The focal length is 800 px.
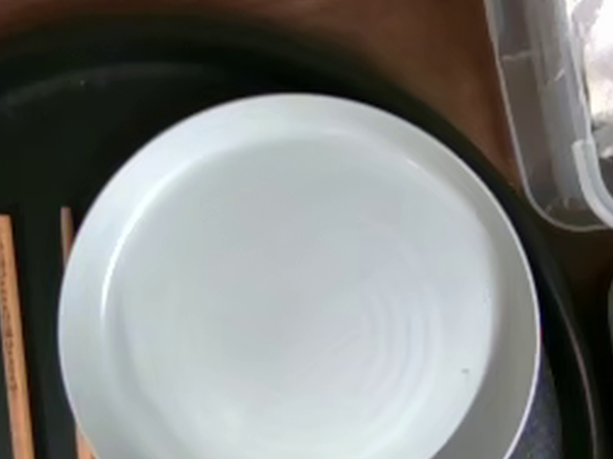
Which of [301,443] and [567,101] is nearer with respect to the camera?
[567,101]

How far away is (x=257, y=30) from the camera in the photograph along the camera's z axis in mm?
316

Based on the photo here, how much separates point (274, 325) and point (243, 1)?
133 mm

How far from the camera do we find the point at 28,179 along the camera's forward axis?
1.111 feet

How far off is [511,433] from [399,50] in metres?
0.16

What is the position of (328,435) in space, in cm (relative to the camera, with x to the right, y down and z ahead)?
(1.0, 8.6, 32.6)

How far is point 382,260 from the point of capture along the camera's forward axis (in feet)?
1.05

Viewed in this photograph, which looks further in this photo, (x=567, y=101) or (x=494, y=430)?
(x=494, y=430)

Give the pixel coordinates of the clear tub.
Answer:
(540, 137)

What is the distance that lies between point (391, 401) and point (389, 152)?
101 mm

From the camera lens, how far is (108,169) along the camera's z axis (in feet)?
1.10

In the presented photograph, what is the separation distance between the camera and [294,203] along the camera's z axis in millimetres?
323

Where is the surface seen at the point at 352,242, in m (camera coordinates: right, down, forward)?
(0.019, 0.006, 0.321)

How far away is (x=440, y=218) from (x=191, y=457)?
5.67 inches

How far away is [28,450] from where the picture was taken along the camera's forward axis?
342 millimetres

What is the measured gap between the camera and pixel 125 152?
0.33 m

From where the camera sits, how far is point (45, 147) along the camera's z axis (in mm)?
337

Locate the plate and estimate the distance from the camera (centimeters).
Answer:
(299, 323), 32.5 centimeters
